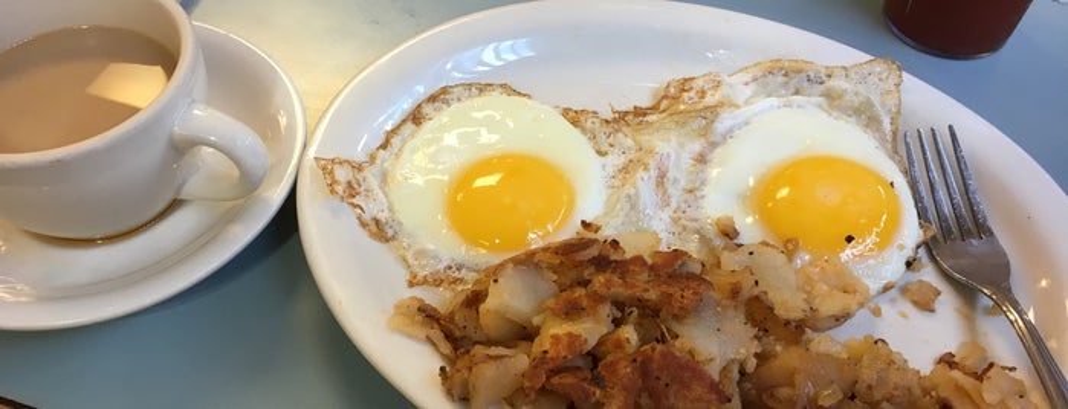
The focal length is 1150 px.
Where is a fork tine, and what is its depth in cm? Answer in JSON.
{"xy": [937, 191], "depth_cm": 37.3}
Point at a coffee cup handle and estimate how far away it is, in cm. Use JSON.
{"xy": [225, 144], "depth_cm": 31.3}
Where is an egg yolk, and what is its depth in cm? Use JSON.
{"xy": [828, 205], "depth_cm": 36.1}
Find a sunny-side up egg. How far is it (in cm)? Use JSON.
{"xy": [492, 182], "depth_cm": 35.6}
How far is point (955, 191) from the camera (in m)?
0.371
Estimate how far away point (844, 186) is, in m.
0.365
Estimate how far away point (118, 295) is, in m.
0.313
